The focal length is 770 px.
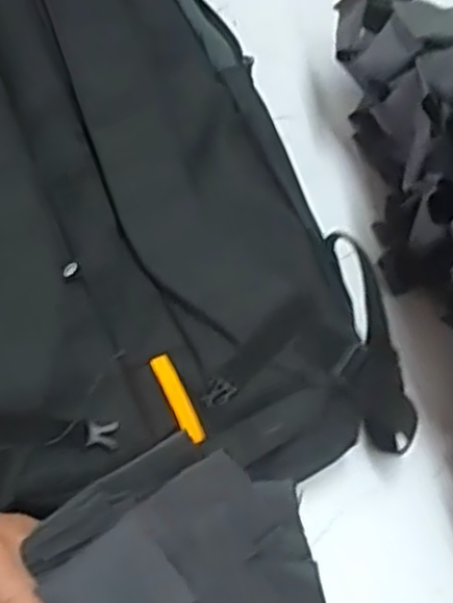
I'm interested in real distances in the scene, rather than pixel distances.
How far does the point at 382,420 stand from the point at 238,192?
0.615 ft

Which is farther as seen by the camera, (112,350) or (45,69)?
(45,69)

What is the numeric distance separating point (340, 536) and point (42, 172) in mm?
341

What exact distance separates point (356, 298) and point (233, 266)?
8.5 centimetres

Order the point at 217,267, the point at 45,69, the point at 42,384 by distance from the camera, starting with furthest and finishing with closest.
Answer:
the point at 45,69 → the point at 217,267 → the point at 42,384

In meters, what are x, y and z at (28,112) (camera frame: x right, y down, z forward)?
(-0.154, -0.148, 0.584)

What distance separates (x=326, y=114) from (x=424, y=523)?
339 millimetres

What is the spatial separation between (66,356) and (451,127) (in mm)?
296

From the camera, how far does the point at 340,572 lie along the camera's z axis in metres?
0.558

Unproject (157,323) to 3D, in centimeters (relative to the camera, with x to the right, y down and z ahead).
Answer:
(-4.7, 1.5, 52.8)

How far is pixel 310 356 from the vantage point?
520 millimetres

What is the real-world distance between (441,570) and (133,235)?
312 mm

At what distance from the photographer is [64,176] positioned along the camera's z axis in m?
0.574

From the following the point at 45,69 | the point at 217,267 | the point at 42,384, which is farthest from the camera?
the point at 45,69

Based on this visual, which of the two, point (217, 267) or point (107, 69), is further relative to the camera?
point (107, 69)

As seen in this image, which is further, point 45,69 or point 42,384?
point 45,69

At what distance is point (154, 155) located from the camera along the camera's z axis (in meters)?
0.581

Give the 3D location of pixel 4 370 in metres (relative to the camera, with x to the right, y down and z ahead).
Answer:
(-0.143, 0.045, 0.491)

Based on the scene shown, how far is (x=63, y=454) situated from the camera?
476 mm

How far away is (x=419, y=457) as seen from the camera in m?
0.581

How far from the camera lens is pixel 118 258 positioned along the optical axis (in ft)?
1.799

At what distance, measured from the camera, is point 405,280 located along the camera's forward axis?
62.1cm

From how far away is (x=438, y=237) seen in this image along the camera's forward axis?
597 mm
